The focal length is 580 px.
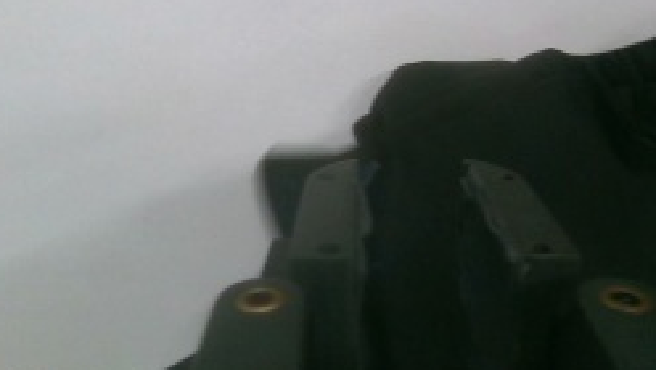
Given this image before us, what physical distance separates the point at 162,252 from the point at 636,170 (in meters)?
0.219

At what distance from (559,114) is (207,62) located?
6.58 inches

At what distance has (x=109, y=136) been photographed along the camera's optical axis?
0.641ft

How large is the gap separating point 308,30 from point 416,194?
9.6 cm

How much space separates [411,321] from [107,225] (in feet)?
0.321

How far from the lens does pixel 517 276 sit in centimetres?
7.3

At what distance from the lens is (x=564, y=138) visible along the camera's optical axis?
26.7 cm

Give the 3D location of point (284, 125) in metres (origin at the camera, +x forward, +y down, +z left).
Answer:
(0.221, -0.023, 0.017)

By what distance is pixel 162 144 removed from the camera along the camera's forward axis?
0.200m

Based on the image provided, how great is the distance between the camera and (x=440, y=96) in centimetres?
25.1

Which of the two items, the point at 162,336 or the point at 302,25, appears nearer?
the point at 162,336

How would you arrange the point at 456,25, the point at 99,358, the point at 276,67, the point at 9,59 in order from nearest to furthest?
the point at 99,358, the point at 9,59, the point at 276,67, the point at 456,25

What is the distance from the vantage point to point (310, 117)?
22.8cm

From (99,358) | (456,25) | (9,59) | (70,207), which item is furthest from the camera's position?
(456,25)

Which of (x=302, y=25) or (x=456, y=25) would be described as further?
(x=456, y=25)

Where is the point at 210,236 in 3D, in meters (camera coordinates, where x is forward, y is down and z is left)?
(0.183, 0.016, 0.037)

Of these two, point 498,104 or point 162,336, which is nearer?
point 162,336

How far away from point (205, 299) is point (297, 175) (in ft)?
0.192

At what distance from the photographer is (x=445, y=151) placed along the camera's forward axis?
9.28 inches

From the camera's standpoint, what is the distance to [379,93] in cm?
24.7

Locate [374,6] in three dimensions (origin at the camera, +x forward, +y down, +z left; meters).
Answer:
(0.289, -0.091, -0.024)

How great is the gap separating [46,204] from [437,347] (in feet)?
0.414

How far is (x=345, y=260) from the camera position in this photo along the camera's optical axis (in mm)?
76
